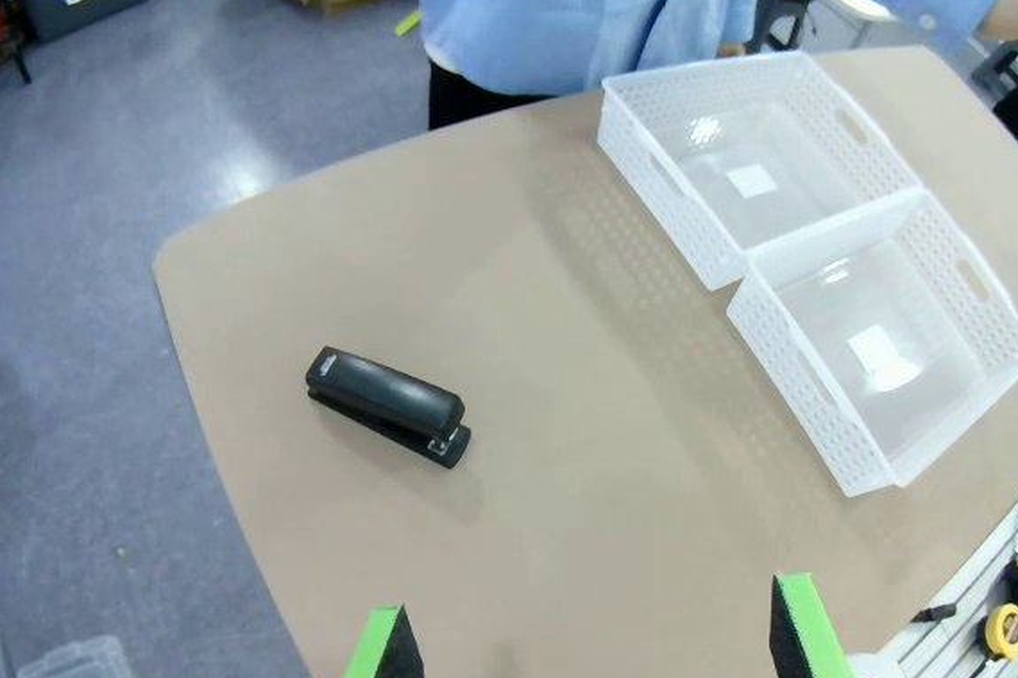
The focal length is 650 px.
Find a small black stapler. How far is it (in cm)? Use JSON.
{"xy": [410, 412], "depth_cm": 40.5}
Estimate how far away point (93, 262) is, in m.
1.444
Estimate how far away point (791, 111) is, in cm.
66.4
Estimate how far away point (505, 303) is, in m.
0.511
